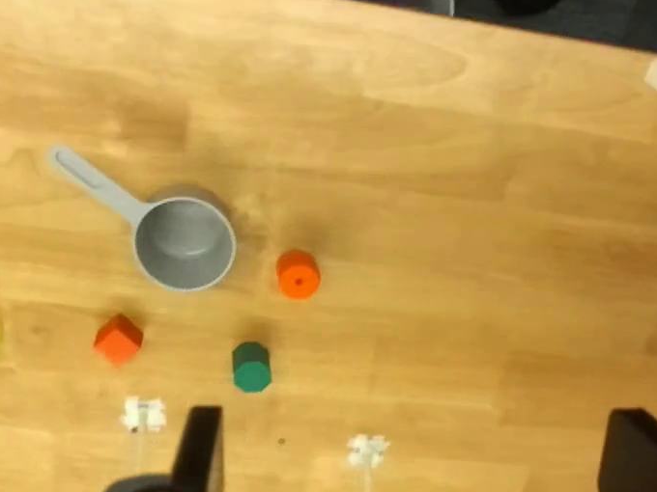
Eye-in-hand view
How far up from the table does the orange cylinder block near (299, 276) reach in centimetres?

4.2 cm

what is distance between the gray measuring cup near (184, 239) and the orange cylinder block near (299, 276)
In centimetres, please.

11.1 cm

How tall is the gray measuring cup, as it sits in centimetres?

6.0 cm

